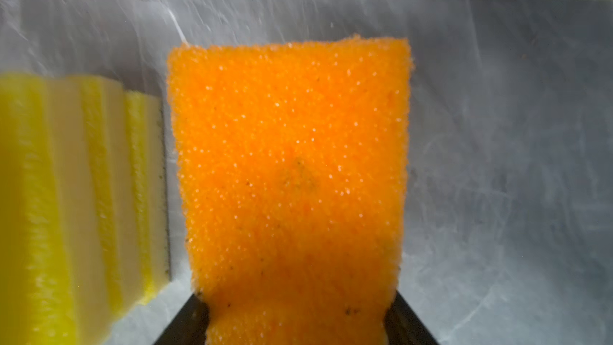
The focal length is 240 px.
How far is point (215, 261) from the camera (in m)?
0.07
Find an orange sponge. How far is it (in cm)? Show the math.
Pixel: (290, 118)
Edges: (183, 202), (404, 202)
Size in pixels = 404 − 183 = 221 px
Actual size ≈ 6.4 cm
Depth = focal length × actual size / size in pixels = 240 × 6.4 / 221 = 7.0 cm
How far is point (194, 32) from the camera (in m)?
0.15
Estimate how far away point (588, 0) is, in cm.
13.7
